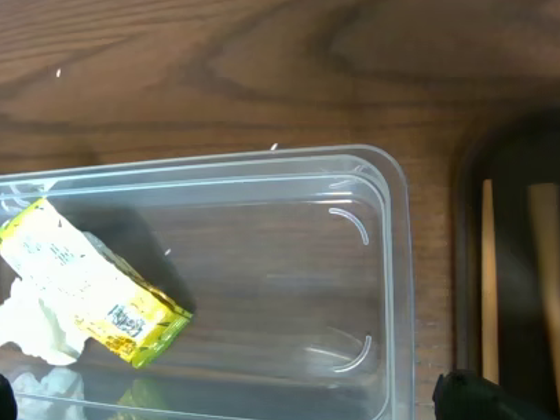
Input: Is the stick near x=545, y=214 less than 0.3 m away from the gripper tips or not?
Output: Yes
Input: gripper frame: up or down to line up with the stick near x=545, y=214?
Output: Down
